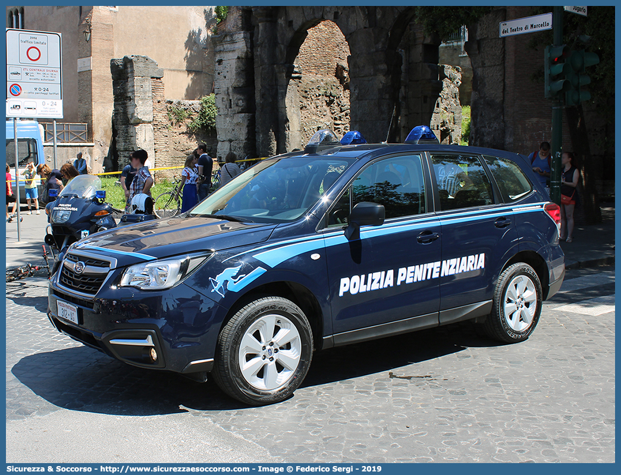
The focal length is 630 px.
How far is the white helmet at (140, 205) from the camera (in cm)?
771.1
